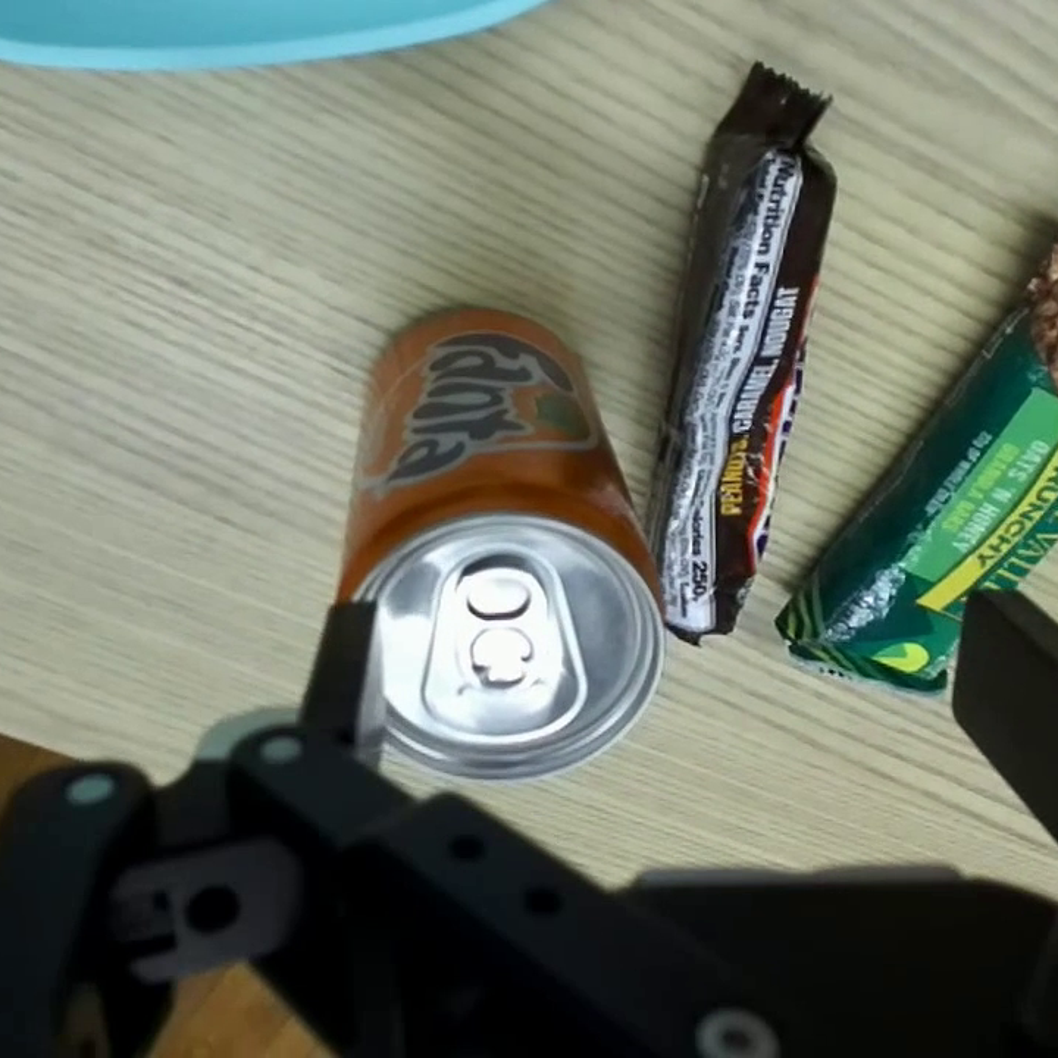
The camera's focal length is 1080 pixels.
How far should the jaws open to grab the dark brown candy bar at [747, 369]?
29 mm
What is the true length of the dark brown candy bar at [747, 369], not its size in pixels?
129 mm
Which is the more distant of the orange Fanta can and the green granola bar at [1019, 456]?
the green granola bar
